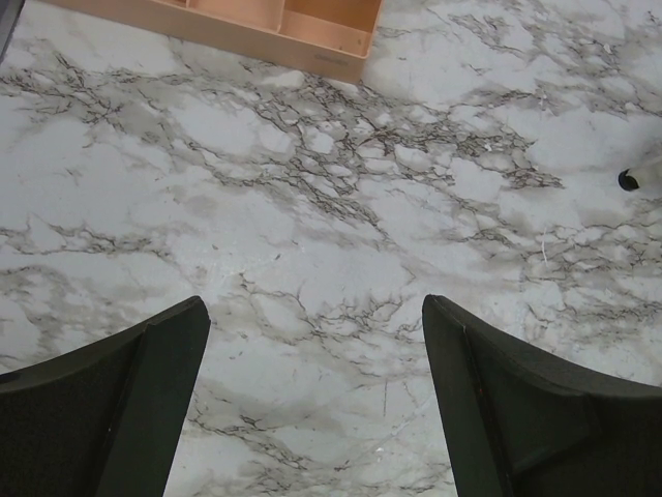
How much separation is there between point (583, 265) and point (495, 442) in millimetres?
392

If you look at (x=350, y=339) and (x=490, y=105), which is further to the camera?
(x=490, y=105)

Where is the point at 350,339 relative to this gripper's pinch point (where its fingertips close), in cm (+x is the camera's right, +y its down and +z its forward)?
(2.1, 5.7, 21.2)

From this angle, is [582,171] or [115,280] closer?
[115,280]

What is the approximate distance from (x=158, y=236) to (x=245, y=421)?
0.174 meters

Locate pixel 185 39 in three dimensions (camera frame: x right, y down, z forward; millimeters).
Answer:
(-143, -204, 384)

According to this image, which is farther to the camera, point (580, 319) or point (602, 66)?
point (602, 66)

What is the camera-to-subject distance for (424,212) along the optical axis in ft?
1.287

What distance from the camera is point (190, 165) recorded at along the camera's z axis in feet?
1.199

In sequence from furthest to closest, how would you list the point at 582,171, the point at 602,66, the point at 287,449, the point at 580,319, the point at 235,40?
the point at 602,66
the point at 582,171
the point at 580,319
the point at 235,40
the point at 287,449

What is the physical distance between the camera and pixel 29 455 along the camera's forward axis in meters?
0.062

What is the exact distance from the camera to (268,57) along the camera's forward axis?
38.7 centimetres

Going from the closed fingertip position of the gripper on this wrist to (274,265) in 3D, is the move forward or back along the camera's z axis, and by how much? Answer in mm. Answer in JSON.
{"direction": "forward", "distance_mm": 213}

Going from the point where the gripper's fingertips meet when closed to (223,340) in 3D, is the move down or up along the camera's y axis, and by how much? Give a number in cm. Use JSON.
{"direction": "down", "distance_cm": 5.5}

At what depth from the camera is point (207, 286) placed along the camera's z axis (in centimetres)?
35.0

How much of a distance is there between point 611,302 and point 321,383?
0.304m

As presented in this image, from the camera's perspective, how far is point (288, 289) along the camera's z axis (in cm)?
36.0

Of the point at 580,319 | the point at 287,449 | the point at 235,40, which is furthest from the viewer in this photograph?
the point at 580,319

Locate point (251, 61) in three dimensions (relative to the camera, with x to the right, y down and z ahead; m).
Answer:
(-0.080, -0.186, 0.391)

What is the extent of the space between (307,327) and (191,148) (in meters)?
0.193

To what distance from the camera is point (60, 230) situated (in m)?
0.340

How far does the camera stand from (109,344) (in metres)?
0.097

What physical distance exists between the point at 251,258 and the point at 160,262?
7.7 cm

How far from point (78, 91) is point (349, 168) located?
0.835ft

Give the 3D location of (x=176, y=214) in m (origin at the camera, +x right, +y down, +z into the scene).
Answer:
(-0.140, -0.034, 0.356)

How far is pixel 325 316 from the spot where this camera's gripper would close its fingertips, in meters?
0.215

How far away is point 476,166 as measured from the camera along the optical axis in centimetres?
40.9
